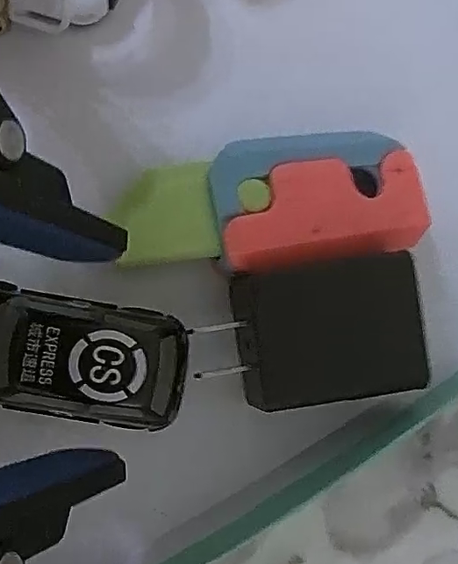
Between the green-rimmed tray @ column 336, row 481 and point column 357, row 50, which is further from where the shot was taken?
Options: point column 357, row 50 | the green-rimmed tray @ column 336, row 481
point column 357, row 50
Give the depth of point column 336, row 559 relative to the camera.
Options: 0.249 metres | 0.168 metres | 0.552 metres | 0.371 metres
0.168 metres
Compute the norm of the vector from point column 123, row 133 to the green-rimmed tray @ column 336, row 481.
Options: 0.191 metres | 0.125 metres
0.125 metres
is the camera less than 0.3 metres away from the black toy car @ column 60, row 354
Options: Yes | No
Yes
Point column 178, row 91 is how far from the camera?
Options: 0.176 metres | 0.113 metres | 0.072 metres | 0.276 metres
0.176 metres
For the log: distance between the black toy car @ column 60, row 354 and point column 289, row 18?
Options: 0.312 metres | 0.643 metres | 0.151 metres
0.151 metres
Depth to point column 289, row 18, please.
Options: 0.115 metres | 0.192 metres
0.192 metres
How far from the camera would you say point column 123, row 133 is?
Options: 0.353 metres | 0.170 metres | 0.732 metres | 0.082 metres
0.170 metres
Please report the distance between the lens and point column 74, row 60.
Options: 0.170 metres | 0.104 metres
0.170 metres
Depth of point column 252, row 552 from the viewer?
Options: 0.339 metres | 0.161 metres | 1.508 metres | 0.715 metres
0.161 metres
